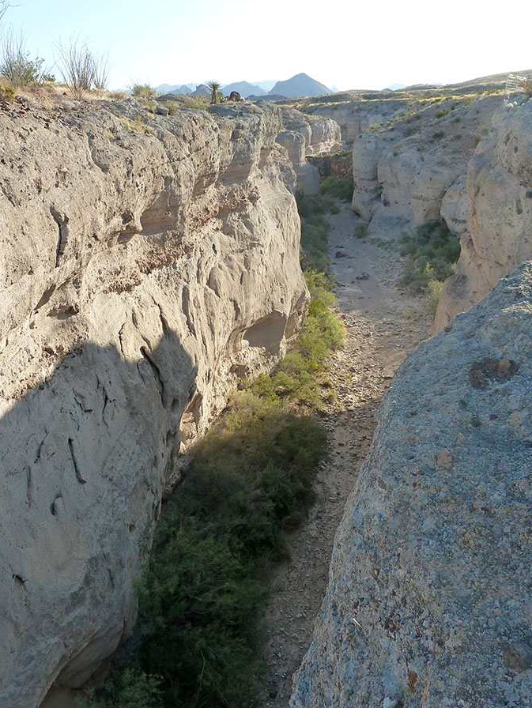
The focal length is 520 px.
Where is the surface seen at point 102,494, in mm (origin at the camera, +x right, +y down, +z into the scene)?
(-1700, 1455, 5389)

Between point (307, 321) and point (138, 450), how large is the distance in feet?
25.3

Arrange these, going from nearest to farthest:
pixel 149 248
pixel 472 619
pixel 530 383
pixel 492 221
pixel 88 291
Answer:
pixel 472 619 → pixel 530 383 → pixel 88 291 → pixel 149 248 → pixel 492 221

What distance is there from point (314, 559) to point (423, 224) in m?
15.5

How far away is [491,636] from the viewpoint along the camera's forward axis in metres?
2.72

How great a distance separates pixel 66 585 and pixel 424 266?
14390 millimetres

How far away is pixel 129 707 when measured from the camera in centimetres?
484

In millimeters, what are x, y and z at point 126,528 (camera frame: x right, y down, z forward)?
(-1515, 1884, 5631)

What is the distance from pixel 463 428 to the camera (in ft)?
11.7

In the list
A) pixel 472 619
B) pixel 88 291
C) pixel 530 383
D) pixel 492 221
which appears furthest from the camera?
pixel 492 221

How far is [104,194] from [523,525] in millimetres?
4855

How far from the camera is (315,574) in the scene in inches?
281

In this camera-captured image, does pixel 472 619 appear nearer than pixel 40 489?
Yes

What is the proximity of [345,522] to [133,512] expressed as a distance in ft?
9.65

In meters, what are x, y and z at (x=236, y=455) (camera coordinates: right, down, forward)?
(-0.47, 1.62, 8.34)

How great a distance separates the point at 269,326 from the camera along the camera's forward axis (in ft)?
37.3

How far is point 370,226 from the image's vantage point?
72.5ft

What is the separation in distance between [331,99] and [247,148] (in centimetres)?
4877

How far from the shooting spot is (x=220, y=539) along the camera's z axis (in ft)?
22.1

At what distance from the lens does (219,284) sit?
29.7ft

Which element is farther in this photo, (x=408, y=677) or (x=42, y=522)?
(x=42, y=522)

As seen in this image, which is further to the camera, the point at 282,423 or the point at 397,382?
the point at 282,423

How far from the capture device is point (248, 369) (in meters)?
10.6
